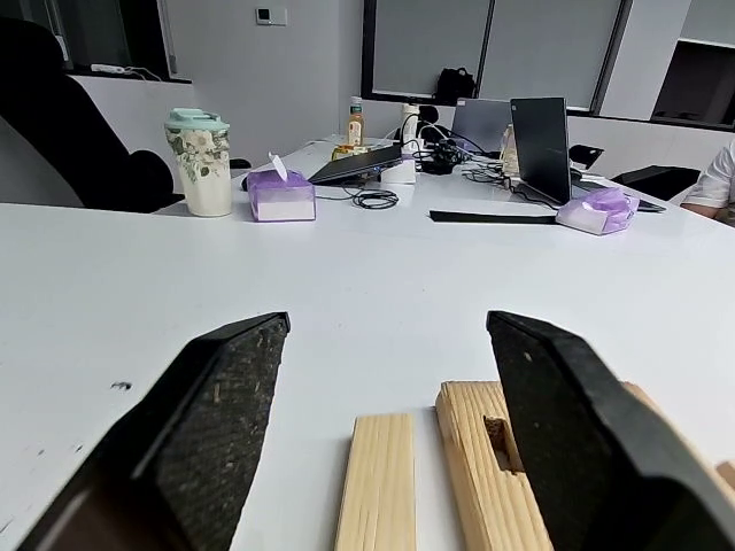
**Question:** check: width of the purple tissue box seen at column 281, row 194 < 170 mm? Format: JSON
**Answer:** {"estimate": true}

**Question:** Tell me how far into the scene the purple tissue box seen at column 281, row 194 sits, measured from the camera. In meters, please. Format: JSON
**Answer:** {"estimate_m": 0.563}

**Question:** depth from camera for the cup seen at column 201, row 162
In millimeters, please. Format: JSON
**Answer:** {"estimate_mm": 525}

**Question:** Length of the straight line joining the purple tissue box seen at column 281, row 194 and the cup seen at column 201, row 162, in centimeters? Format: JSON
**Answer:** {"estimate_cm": 12.1}

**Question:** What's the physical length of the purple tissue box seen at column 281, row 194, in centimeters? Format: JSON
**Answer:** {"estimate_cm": 10.3}

